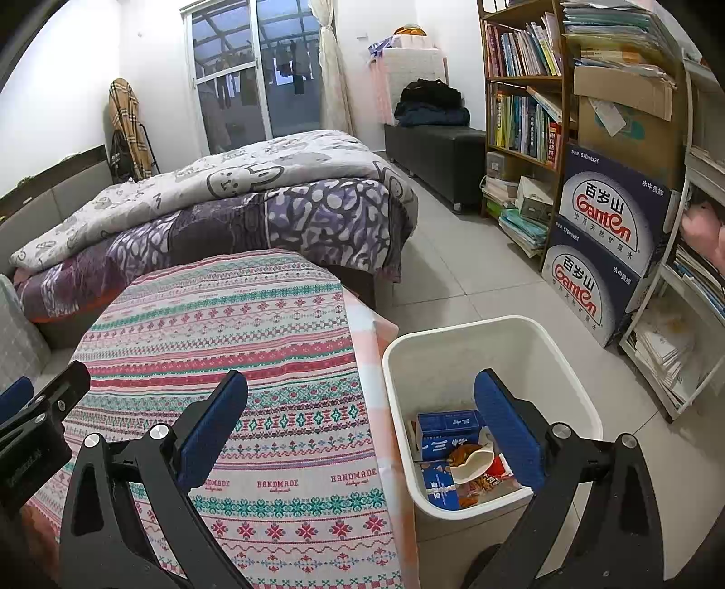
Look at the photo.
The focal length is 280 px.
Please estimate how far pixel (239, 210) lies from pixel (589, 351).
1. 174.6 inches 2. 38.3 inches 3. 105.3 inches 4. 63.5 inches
2. 38.3 inches
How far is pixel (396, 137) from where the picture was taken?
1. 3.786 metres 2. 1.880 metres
2. 1.880 metres
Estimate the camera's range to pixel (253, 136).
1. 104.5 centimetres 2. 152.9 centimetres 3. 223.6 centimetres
3. 223.6 centimetres
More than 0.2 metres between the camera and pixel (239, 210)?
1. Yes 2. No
1. Yes
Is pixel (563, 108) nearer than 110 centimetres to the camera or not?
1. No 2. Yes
2. Yes
